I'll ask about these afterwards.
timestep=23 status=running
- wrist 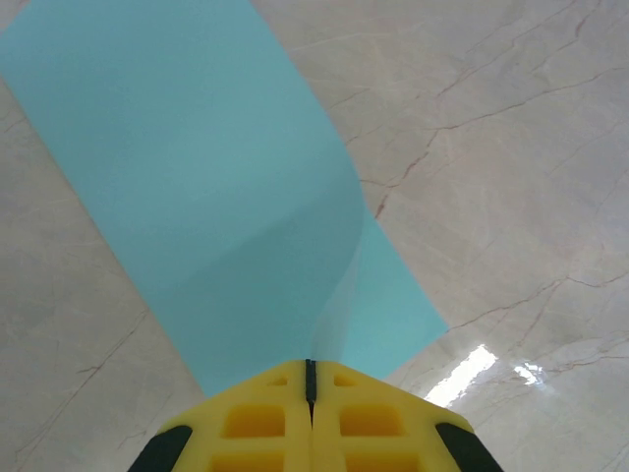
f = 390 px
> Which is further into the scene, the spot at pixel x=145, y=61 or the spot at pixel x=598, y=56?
the spot at pixel x=598, y=56
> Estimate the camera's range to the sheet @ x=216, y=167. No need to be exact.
157 millimeters
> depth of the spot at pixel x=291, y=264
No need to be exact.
155 millimeters
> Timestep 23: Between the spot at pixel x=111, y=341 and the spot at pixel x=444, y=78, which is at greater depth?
the spot at pixel x=444, y=78
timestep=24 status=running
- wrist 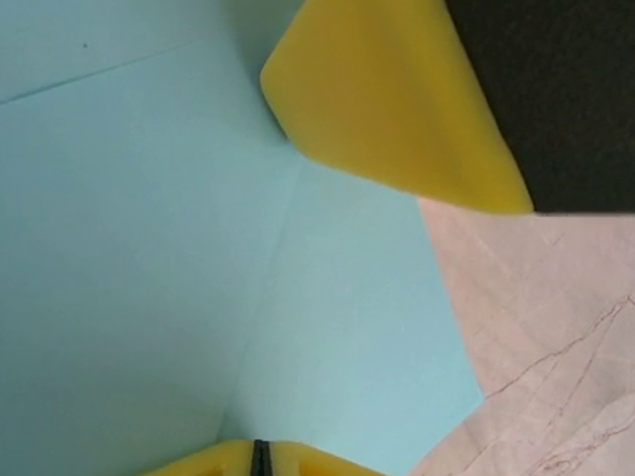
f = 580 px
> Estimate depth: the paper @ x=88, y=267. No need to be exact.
74 millimeters
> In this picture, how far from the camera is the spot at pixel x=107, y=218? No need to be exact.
75 millimeters
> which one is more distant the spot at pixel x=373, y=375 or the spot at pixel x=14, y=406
the spot at pixel x=373, y=375
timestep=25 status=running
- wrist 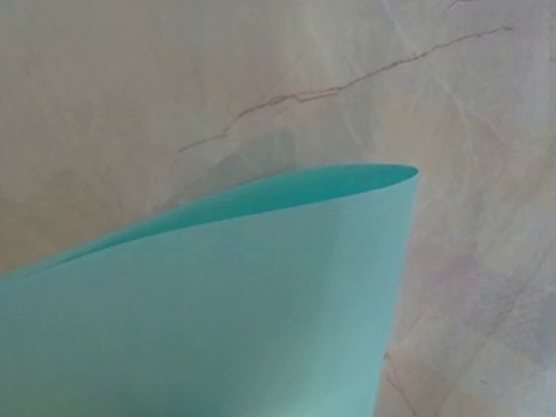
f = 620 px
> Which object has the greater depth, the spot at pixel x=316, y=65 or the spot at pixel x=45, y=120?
the spot at pixel x=316, y=65
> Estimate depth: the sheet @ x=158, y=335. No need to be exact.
78 millimeters
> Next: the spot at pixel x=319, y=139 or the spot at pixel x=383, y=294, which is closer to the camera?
the spot at pixel x=319, y=139
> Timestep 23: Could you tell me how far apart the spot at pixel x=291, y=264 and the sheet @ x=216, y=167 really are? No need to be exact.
50 millimeters
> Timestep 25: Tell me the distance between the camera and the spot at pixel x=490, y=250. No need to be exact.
146 millimeters
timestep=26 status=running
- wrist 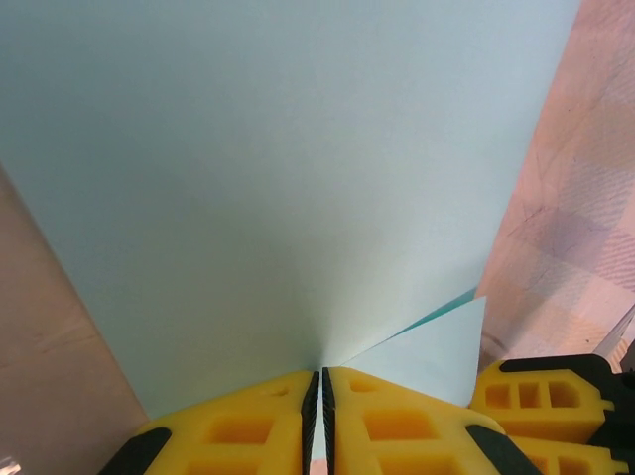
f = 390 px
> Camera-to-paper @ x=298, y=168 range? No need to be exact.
61 millimeters
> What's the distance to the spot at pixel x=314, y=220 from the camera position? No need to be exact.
68 millimeters
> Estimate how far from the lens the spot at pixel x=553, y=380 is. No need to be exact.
152 millimeters
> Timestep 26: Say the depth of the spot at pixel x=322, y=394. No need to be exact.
89 millimeters
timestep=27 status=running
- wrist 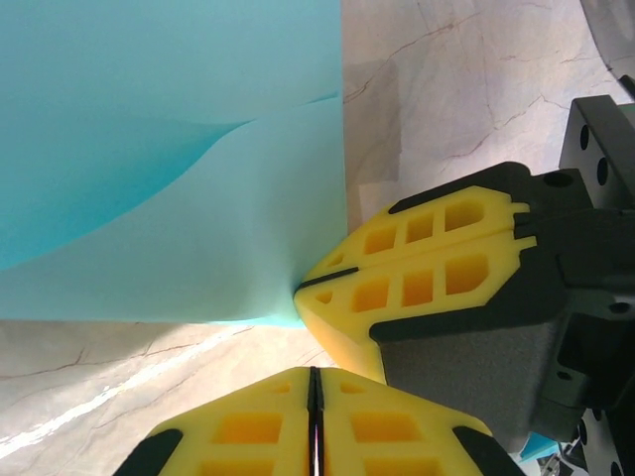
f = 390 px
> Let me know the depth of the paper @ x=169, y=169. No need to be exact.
77 millimeters
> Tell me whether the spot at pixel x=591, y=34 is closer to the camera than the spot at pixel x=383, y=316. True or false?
false
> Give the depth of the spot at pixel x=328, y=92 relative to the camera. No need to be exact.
94 millimeters
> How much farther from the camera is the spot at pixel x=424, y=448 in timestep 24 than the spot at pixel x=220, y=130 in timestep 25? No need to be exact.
42 millimeters
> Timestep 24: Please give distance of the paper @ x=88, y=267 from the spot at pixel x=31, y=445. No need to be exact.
25 millimeters
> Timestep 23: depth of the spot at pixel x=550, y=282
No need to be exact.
168 millimeters
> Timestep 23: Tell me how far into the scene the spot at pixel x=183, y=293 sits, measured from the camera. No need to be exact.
149 millimeters
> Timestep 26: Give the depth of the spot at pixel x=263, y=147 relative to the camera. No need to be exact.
56 millimeters
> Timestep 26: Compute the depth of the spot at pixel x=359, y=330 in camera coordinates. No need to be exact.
94 millimeters
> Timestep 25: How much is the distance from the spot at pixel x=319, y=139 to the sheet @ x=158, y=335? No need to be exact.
36 millimeters
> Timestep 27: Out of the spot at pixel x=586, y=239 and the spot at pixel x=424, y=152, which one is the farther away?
the spot at pixel x=424, y=152
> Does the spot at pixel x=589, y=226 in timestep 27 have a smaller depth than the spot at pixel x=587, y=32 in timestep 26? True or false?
true
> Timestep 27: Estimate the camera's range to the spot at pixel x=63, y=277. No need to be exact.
73 millimeters
